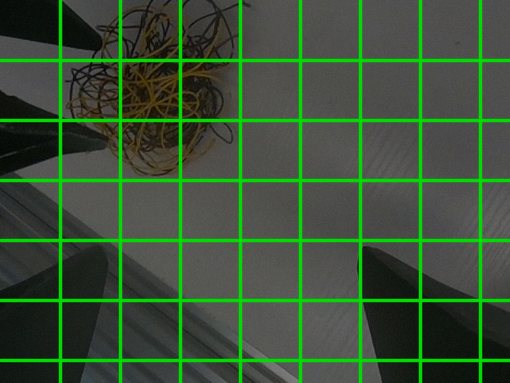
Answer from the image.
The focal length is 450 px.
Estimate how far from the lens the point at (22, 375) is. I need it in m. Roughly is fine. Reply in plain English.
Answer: About 0.09 meters.
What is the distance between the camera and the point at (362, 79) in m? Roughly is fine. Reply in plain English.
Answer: Somewhere near 0.32 meters.
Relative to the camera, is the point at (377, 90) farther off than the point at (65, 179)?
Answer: No.
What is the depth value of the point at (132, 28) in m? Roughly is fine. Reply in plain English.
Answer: Looks like 0.39 meters.
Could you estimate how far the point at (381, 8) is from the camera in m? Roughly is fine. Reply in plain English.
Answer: Roughly 0.32 meters from the viewpoint.
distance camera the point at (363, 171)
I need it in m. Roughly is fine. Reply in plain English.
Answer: The depth is 0.33 meters.
